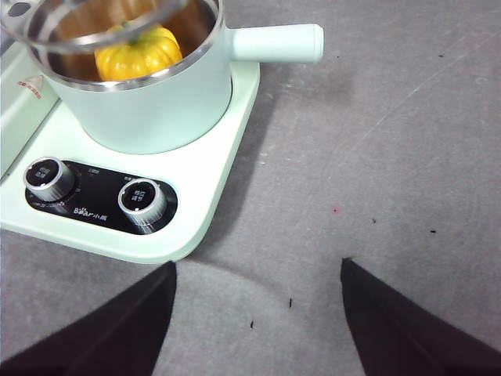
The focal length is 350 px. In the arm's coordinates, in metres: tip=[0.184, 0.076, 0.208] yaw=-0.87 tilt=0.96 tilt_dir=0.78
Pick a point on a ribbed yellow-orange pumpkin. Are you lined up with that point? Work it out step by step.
Ribbed yellow-orange pumpkin: at (137, 53)
Where the gripper would land if lowered straight down: (283, 358)
Offset right in the picture: about -0.115 m
Offset up in the picture: about 0.229 m
Picture right, in the arm's axes = (cos(yaw), sin(yaw)) = (cos(-0.87), sin(-0.87)) = (0.645, -0.764)
Picture up, in the arm's axes = (-sin(yaw), cos(yaw)) = (0.764, 0.645)
Move = offset right * picture right + offset up * picture up = -0.115 * (0.645, -0.764) + 0.229 * (0.764, 0.645) = (0.101, 0.236) m
New position = tip + move = (0.184, 0.076) + (0.101, 0.236) = (0.285, 0.312) m
Length of the move = sqrt(0.101^2 + 0.236^2) = 0.257 m
Lined up (within 0.02 m)? 0.257 >= 0.02, so no
